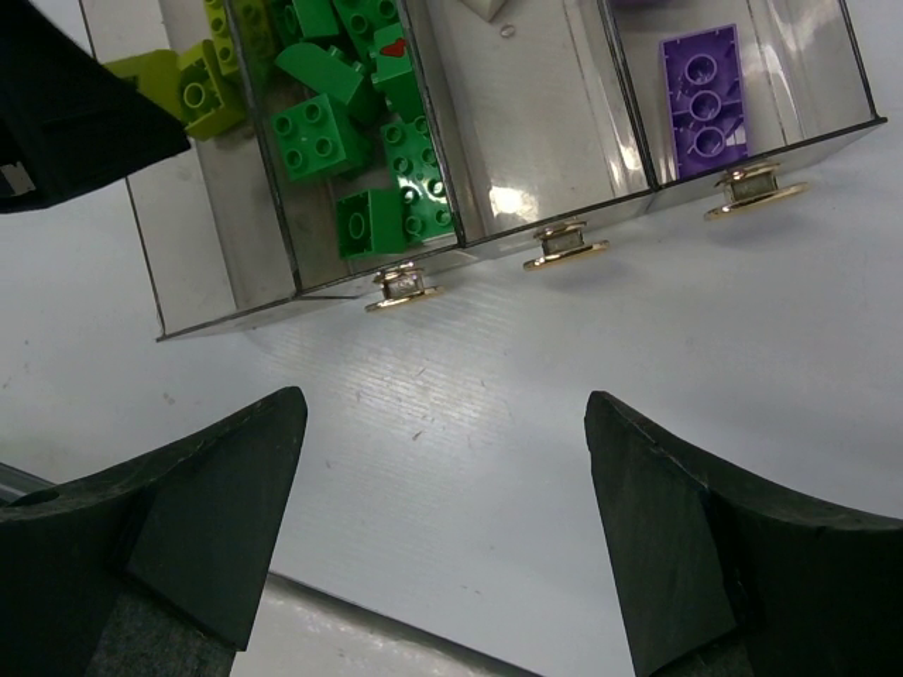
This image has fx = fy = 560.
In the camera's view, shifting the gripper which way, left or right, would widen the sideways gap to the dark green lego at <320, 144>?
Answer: right
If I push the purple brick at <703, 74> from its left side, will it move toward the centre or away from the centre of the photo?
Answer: away from the centre
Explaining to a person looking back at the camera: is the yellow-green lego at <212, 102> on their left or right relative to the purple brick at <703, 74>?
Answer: right
